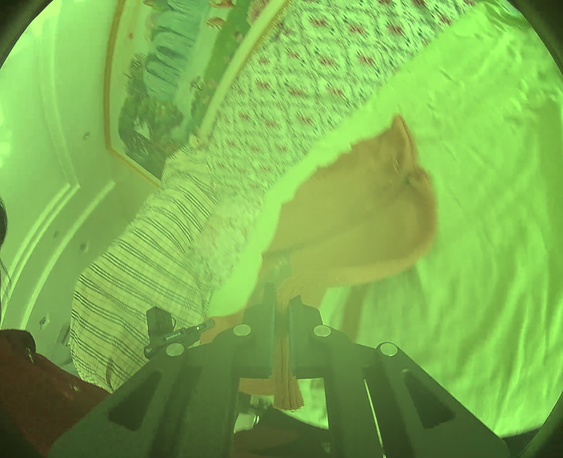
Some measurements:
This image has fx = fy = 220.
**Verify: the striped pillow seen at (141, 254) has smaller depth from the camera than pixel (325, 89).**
No.

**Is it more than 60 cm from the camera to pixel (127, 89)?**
Yes.

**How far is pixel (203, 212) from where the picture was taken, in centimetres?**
~94.4 cm.

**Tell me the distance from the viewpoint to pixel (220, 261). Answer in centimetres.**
~85.8 cm.

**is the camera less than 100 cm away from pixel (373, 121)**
Yes.

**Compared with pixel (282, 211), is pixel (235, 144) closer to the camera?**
No.

